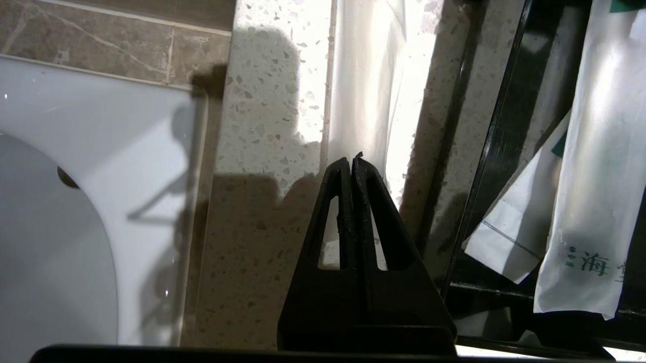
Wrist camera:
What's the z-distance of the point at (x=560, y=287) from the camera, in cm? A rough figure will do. 14 cm
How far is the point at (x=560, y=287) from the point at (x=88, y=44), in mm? 645 mm
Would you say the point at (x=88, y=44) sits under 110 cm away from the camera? yes
